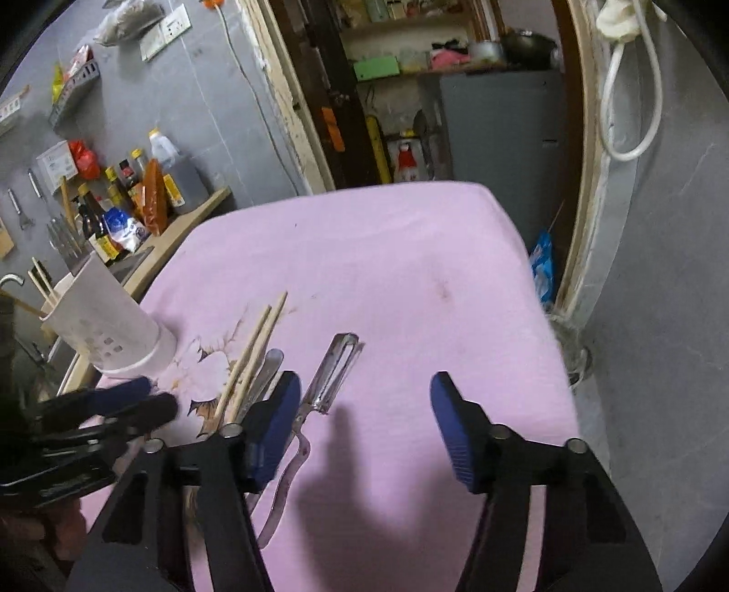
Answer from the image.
Less than 28 cm from the camera: is that where the peeler at <331, 373> is? Yes or no? yes
Measure how far the chopsticks at <253, 359> and point <215, 317> are from each other. Give it in centimetres. A rough figure will do. 8 cm
How far does point <215, 317> lie from the point of view of this shot in centimetres? A rough figure will do. 25 cm
If I'm looking through this camera, how far away is the chopsticks at <253, 359> in centimetres? A rough figure will do. 20 cm
Between point <172, 139> and point <189, 298>, what's closest to the camera? point <189, 298>
Report the depth difference of point <351, 161> with respect to point <414, 380>. Give it in centimetres. A rough figure will do. 111 cm
Which is closer to the camera if you compare point <575, 205> and point <379, 164>? point <575, 205>
How long would a straight line from the peeler at <331, 373> to point <351, 161> be in centimetres? A rough figure will do. 132 cm
